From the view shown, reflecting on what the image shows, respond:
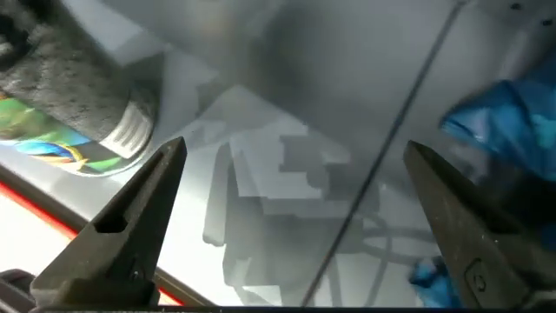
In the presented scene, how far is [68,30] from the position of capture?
0.289 feet

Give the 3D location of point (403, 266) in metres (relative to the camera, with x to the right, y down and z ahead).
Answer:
(0.082, 0.071, 0.182)

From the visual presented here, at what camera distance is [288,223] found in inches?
7.16

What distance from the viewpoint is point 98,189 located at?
174 mm

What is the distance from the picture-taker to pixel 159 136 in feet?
0.617

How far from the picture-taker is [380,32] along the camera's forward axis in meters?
0.229

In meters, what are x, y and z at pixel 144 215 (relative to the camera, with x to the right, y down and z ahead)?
(-0.038, 0.017, 0.083)

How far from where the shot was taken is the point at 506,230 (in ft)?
0.253

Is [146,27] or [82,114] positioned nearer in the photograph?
[82,114]

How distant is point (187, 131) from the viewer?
190 millimetres

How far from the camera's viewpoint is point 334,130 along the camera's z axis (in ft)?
0.664

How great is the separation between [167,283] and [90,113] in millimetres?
108

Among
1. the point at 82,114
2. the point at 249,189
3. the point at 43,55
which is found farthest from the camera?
the point at 249,189

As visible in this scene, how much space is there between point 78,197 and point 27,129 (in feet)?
0.313

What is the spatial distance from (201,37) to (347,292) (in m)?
0.202

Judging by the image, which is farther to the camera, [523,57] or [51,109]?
[523,57]

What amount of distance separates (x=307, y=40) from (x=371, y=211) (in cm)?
13.6

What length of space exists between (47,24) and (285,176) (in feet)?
0.460

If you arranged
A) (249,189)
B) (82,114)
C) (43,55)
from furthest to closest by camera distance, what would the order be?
(249,189) → (82,114) → (43,55)

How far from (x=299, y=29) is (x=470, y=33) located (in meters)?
0.140

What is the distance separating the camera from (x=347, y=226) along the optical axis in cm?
18.6

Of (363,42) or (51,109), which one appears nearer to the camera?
(51,109)

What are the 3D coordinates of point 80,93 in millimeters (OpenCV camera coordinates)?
(-69, -22, 99)
